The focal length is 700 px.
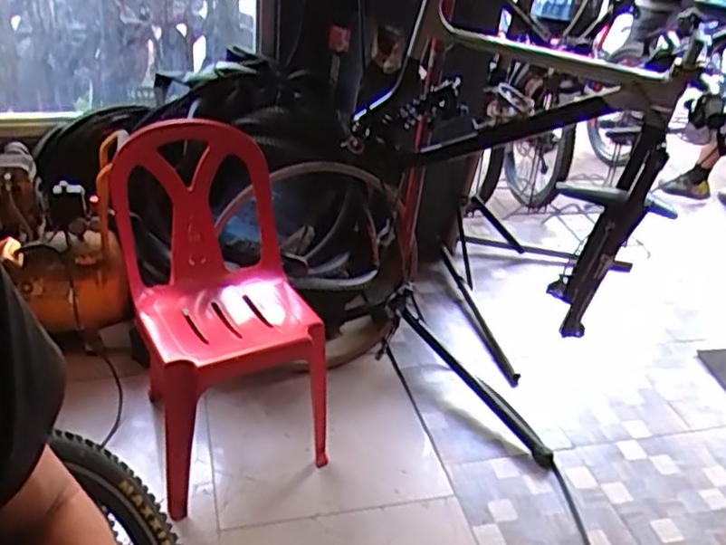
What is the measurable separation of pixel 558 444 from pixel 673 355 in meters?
0.636

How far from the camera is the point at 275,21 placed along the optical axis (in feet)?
7.014

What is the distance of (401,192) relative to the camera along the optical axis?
2.008 meters

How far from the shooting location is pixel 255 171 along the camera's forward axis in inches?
66.53

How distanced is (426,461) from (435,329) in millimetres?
681

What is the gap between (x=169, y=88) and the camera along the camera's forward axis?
210.9 centimetres

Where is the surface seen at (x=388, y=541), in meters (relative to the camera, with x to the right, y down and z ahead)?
(0.061, 0.634, 1.639)

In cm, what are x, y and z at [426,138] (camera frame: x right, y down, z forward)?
(15.9, -33.4, 174.1)

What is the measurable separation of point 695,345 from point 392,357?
104.6 cm

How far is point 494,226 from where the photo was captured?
2802mm

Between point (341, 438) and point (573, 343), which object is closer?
point (341, 438)

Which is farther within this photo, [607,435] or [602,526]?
[607,435]

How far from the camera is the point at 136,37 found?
225.4 cm

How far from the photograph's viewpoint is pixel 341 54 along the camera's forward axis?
6.753 ft

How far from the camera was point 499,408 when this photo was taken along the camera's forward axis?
2.009m

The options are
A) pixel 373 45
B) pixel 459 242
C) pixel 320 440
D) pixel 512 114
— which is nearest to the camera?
pixel 512 114

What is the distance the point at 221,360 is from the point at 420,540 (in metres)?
0.643

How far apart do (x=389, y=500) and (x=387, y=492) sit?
24 mm

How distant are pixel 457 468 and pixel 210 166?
1.013 m

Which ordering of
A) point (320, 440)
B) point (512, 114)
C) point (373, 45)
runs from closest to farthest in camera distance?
1. point (512, 114)
2. point (320, 440)
3. point (373, 45)

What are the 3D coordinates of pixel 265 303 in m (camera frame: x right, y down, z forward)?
(-0.239, 0.077, 1.710)

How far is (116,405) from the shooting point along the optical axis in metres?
1.970

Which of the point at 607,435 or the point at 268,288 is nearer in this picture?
the point at 268,288
